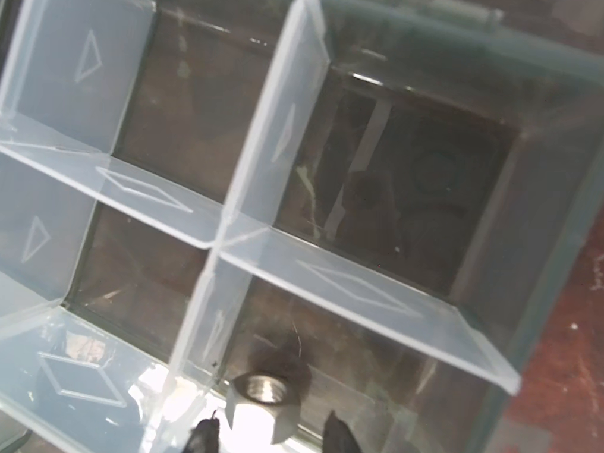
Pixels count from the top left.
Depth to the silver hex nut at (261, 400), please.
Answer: About 143mm.
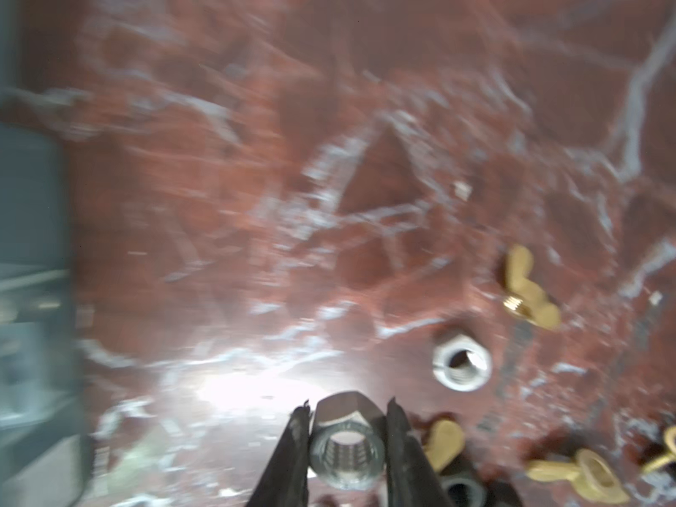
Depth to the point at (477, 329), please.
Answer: About 141mm.
